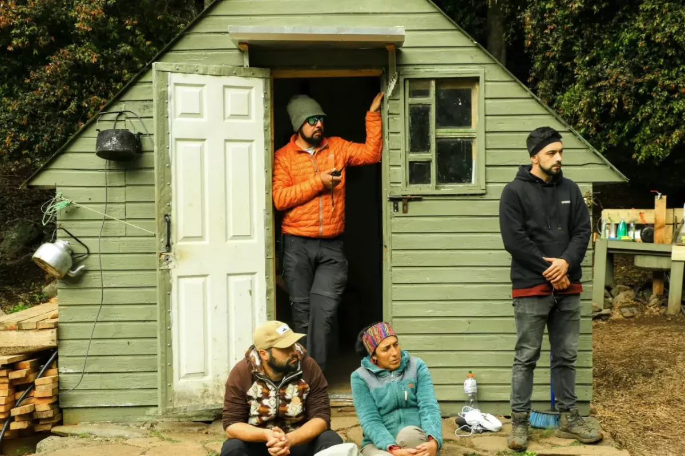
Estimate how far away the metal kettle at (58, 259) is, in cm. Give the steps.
Edges: (46, 242), (70, 277)
True span ≈ 31.2 cm
Span in the image = sqrt((70 - 46)^2 + (277 - 242)^2) = 42 px
Focal length ≈ 750 px
Distance from the camera = focal length * true span / span in the image = 750 * 31.2 / 42 = 557.1 cm
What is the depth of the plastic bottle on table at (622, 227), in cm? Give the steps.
Edges: (622, 217), (621, 239)
True span ≈ 30.4 cm
Span in the image = sqrt((622 - 621)^2 + (239 - 217)^2) = 22 px
Distance from the camera = focal length * true span / span in the image = 750 * 30.4 / 22 = 1036.4 cm
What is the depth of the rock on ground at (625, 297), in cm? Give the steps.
Edges: (613, 299), (635, 296)
True span ≈ 34.3 cm
Span in the image = sqrt((635 - 613)^2 + (299 - 296)^2) = 22 px
Distance from the camera = focal length * true span / span in the image = 750 * 34.3 / 22 = 1169.3 cm
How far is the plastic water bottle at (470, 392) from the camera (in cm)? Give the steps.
Edges: (470, 370), (471, 408)
True span ≈ 28.7 cm
Span in the image = sqrt((471 - 470)^2 + (408 - 370)^2) = 38 px
Distance from the camera = focal length * true span / span in the image = 750 * 28.7 / 38 = 566.4 cm
